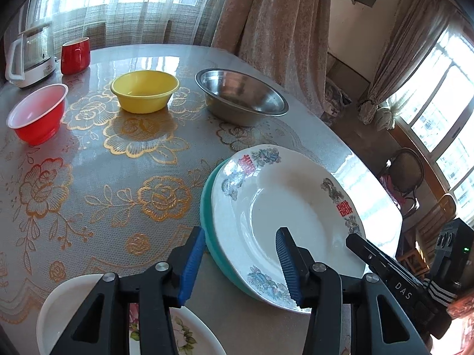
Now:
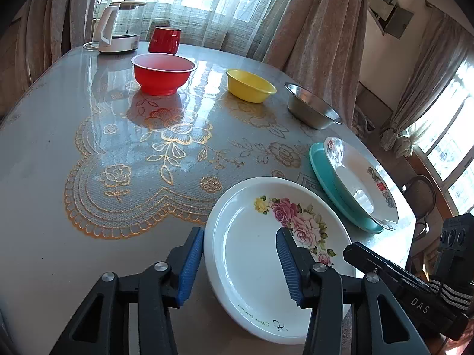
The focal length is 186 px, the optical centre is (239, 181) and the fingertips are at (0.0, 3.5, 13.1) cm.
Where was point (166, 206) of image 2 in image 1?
[29, 297]
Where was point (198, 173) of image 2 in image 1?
[47, 257]
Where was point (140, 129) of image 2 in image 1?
[14, 202]
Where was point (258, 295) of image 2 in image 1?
out of view
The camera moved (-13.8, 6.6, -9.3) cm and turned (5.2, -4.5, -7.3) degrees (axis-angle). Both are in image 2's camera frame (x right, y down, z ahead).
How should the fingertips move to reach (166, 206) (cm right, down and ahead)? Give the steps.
Match in image 1: (29, 297)
Lens distortion: too large to triangulate
Depth by eye ~ 15.3 cm
Right of the camera ~ -6.4 cm
Down from the camera ~ 2.1 cm
From the fingertips = (right, down, depth) - fingertips = (-6.4, 2.1, 15.3) - (0.0, 3.5, 13.1) = (-6.4, -1.4, 2.2) cm
Between the fingers? no
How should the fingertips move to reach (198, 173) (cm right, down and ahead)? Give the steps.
Match in image 1: (47, 257)
Lens distortion: too large to triangulate
Depth by eye ~ 19.1 cm
Right of the camera = (x - centre x) * depth / focal length = (198 - 239) * 19.1 / 186 = -4.2 cm
Down from the camera = (y - centre y) * depth / focal length = (173 - 181) * 19.1 / 186 = -0.8 cm
From the fingertips = (right, down, depth) - fingertips = (-4.2, -0.8, 19.1) - (0.0, 3.5, 13.1) = (-4.2, -4.3, 6.0) cm
Between the fingers? no
